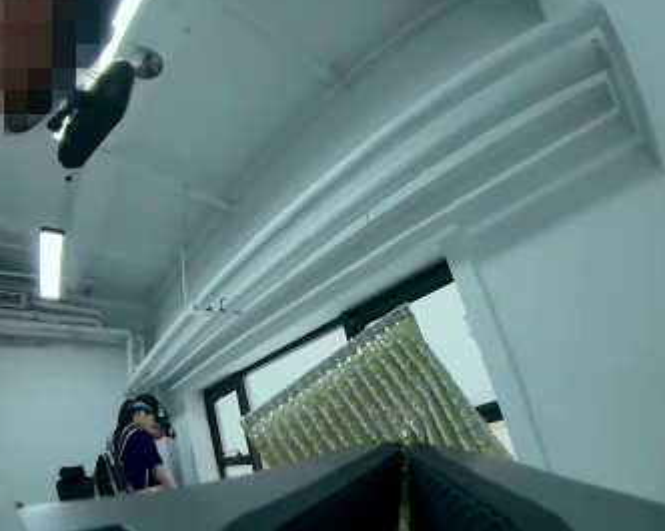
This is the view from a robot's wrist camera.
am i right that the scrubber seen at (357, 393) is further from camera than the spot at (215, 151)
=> No
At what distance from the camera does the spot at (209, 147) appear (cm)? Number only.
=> 246.6
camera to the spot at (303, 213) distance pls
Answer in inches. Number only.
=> 55.0
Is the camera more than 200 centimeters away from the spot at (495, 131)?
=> No
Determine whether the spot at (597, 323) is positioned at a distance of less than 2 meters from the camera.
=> Yes
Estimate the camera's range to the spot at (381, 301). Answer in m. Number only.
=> 1.903
